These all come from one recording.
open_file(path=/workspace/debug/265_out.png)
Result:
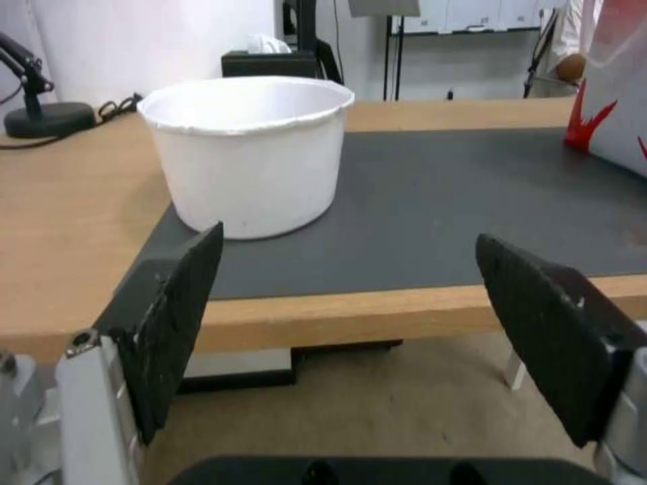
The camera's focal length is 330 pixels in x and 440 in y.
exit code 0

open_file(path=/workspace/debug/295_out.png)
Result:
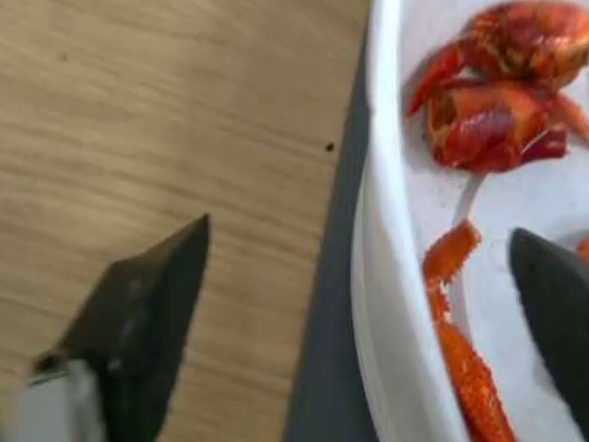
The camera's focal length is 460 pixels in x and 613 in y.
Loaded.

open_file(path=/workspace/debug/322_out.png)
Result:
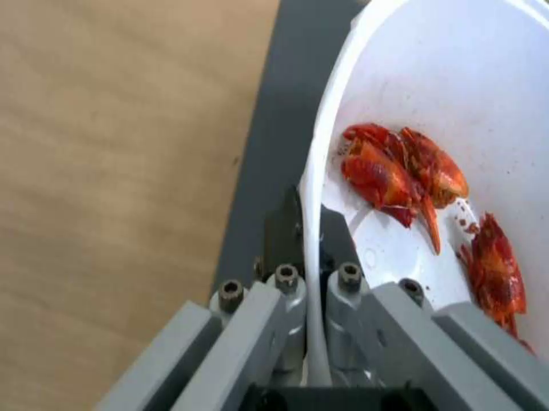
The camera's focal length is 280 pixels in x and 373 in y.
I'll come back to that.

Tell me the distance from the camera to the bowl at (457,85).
The bowl at (457,85) appears at a camera distance of 19.4 cm.
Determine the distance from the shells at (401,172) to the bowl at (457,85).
Taking depth into account, the shells at (401,172) and the bowl at (457,85) are 5.8 cm apart.
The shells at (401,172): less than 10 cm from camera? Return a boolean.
False
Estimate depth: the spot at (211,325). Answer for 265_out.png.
The spot at (211,325) has a depth from the camera of 27.1 cm.
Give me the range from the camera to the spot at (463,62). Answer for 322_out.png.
From the lens, the spot at (463,62) is about 18.4 cm away.
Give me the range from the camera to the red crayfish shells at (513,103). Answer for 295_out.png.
Measured from the camera, the red crayfish shells at (513,103) are 16.4 cm away.
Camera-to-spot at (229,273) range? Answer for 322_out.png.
As far as I can tell, the spot at (229,273) is 19.4 cm from the camera.
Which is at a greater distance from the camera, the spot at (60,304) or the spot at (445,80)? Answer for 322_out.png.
Between the spot at (60,304) and the spot at (445,80), the one lying at greater depth is the spot at (445,80).
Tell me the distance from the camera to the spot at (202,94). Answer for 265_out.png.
The range from the camera to the spot at (202,94) is 43.6 cm.
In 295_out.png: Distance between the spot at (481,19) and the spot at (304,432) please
Going straight from the spot at (481,19) to the spot at (304,432) covers 13.6 cm.
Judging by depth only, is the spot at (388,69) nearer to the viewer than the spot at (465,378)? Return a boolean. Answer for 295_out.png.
True
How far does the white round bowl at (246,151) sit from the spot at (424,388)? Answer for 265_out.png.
A straight line from the spot at (424,388) to the white round bowl at (246,151) would be 114.2 cm long.
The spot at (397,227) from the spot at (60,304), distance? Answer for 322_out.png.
The estimated distance from the spot at (60,304) to the spot at (397,227) is 23.1 cm.
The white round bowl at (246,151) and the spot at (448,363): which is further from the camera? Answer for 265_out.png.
Of the white round bowl at (246,151) and the spot at (448,363), the camera is farther from the spot at (448,363).
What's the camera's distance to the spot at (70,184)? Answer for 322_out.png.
The spot at (70,184) sits 18.9 cm from the camera.
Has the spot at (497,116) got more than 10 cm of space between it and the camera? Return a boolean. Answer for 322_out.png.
True
